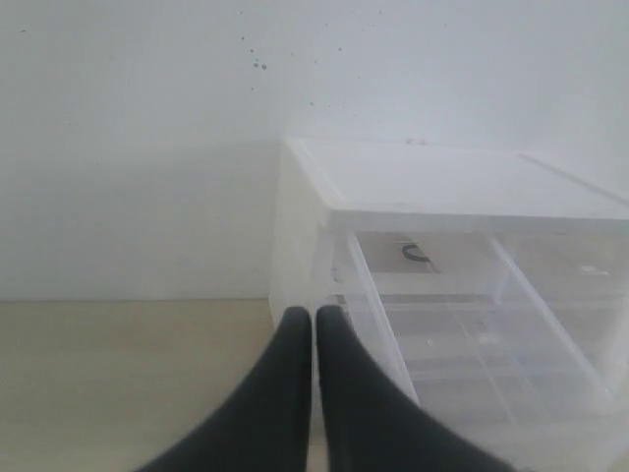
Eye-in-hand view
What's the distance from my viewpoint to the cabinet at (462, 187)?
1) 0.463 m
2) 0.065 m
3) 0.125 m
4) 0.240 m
1
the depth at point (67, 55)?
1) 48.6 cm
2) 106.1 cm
1
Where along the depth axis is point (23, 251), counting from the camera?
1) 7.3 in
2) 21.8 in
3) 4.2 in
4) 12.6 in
2
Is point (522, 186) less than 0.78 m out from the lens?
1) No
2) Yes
2
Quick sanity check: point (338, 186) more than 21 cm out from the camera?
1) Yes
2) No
1
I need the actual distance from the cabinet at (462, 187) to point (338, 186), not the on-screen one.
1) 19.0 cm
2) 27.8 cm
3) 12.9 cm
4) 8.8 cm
3
